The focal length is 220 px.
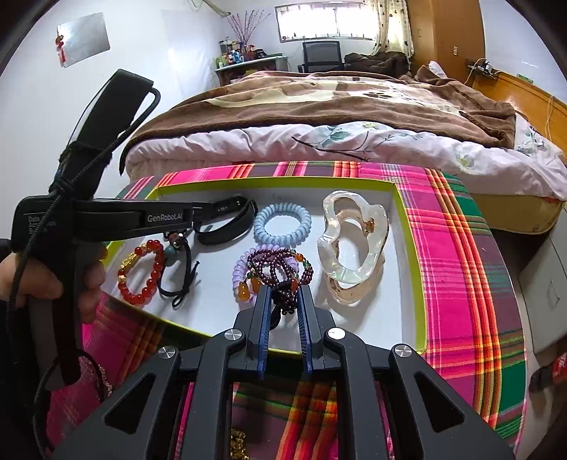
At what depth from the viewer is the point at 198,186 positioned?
0.768ft

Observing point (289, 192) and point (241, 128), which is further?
point (241, 128)

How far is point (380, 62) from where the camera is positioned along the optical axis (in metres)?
1.506

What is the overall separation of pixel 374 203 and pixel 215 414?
0.663 ft

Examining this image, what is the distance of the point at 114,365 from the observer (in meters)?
0.125

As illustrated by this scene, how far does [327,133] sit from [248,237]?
41.3 centimetres

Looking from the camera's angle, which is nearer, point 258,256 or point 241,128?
point 258,256

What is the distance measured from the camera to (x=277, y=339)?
0.440ft

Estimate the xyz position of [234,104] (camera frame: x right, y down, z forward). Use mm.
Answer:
(-193, -544, 754)

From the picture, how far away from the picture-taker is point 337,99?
26.55 inches

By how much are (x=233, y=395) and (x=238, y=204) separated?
174mm

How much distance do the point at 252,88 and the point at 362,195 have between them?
3.417ft

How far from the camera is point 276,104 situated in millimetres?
716

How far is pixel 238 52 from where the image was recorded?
5.869 feet

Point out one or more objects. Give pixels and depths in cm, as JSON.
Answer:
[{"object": "red beads", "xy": [148, 272], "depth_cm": 19.0}, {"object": "lilac coil", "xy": [241, 266], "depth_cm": 16.2}, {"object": "garnet beads", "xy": [280, 265], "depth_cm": 14.4}, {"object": "amber charm", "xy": [242, 292], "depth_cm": 13.9}, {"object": "tray", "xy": [407, 247], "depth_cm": 14.0}, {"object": "blue coil", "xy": [282, 226], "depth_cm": 20.6}]

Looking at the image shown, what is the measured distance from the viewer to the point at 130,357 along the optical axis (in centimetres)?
13.1

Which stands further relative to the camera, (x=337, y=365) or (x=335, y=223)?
(x=335, y=223)

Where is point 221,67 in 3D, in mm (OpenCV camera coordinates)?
(-692, -1950, 1861)
